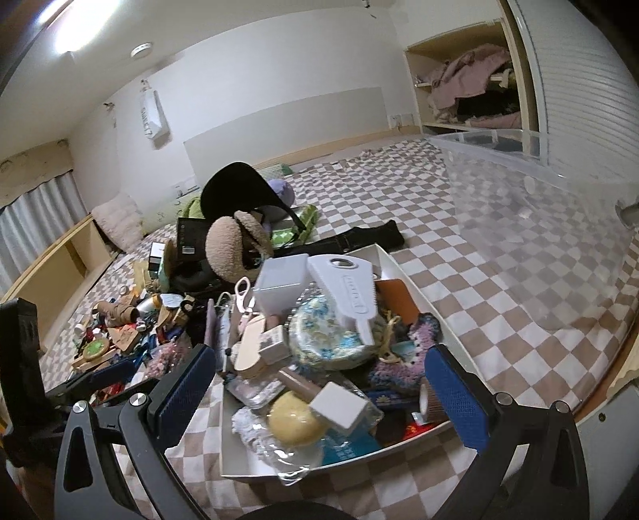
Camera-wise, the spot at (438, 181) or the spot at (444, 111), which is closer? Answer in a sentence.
From the camera's viewpoint, the closer of the spot at (438, 181) and the spot at (444, 111) is the spot at (438, 181).
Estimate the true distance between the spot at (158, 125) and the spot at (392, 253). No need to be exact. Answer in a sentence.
As the crow flies, the spot at (158, 125) to the spot at (392, 253) is 131 cm.
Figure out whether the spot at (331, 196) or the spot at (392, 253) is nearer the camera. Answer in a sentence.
Of the spot at (392, 253) and the spot at (331, 196), nearest the camera position is the spot at (392, 253).
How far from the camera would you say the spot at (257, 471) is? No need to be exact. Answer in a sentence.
The estimated depth of the spot at (257, 471) from the camera is 21 cm.
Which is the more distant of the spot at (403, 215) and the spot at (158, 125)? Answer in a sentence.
Seen from the camera, of the spot at (403, 215) and the spot at (158, 125) the further one is the spot at (158, 125).
